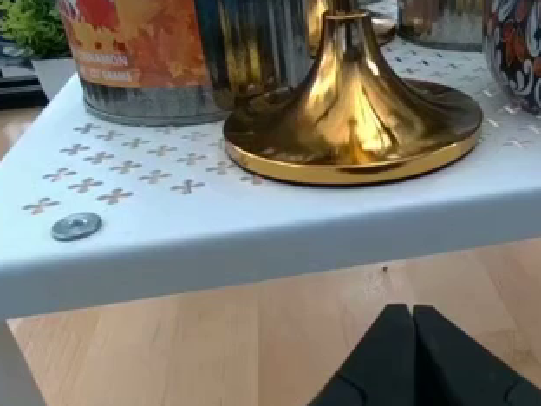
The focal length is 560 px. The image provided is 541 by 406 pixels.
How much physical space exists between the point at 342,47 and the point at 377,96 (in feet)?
0.047

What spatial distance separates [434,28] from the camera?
8.48 inches

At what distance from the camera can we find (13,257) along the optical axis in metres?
0.120

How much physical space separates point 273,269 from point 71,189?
53 mm

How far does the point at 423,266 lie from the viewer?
344 mm

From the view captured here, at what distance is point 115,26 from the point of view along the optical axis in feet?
0.524

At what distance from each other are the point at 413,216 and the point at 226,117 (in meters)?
0.073

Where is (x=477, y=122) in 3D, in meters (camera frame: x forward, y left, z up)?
(0.135, -0.052, 0.020)

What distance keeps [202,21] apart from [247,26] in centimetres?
1.2

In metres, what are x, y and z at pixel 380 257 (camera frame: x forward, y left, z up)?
(0.121, -0.024, -0.012)

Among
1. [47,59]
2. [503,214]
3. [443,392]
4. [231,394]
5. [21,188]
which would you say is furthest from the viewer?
[47,59]

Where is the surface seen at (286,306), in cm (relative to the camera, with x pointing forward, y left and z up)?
(33.1, -1.1, -6.1)

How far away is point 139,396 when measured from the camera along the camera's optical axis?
28.7 cm

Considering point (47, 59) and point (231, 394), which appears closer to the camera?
point (231, 394)

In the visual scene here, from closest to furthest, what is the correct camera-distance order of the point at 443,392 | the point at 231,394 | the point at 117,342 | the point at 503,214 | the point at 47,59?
the point at 443,392
the point at 503,214
the point at 231,394
the point at 117,342
the point at 47,59

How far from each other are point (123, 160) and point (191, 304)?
0.676 ft

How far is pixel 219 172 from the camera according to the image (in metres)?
0.142

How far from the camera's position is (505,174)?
0.399ft

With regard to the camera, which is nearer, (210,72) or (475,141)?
(475,141)

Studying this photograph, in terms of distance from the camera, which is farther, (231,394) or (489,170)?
(231,394)

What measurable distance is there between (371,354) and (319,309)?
0.250m

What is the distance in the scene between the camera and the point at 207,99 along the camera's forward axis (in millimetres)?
167

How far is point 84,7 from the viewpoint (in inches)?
6.38
